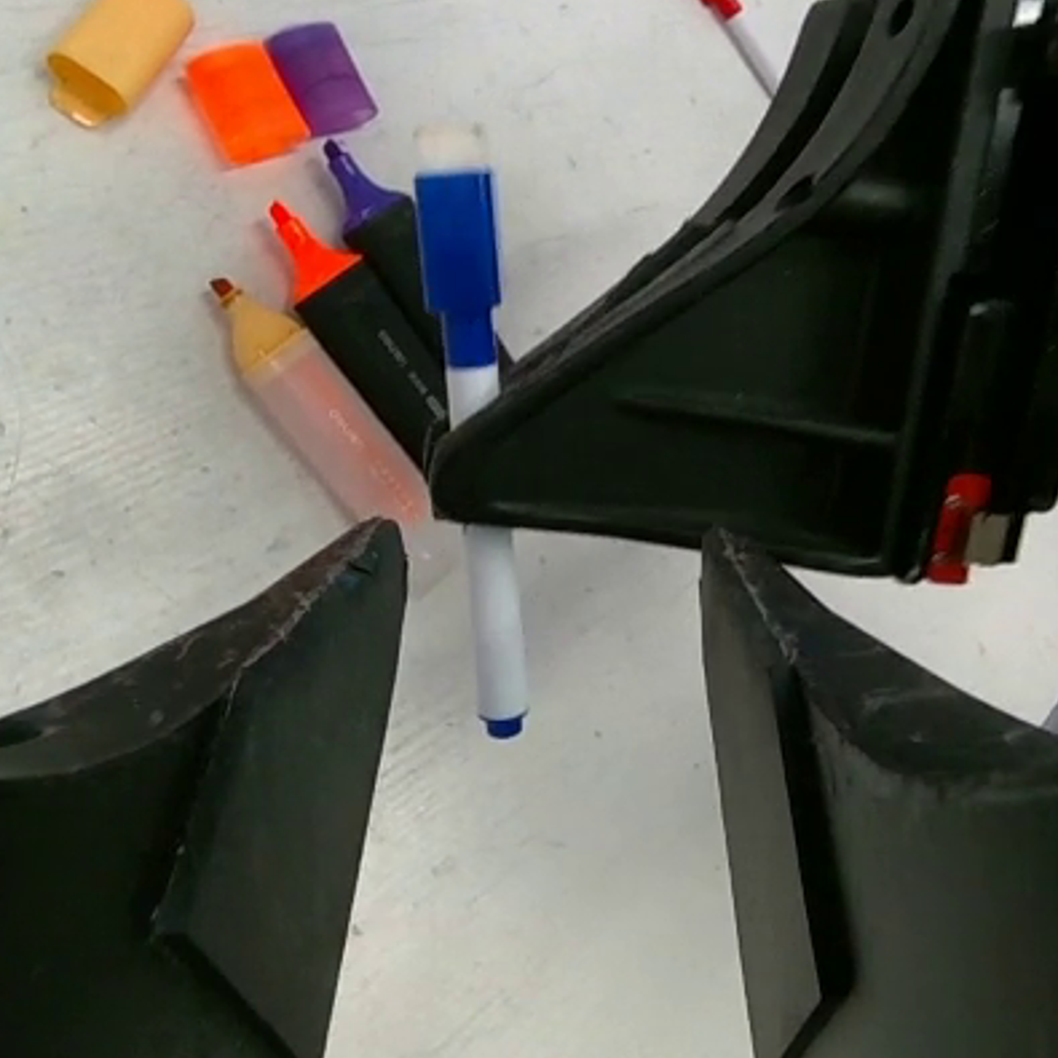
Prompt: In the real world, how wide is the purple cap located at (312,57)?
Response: 2.1 cm

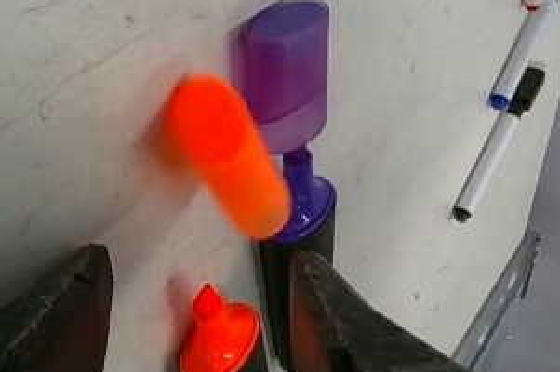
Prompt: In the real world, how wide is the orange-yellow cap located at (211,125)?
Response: 1.5 cm

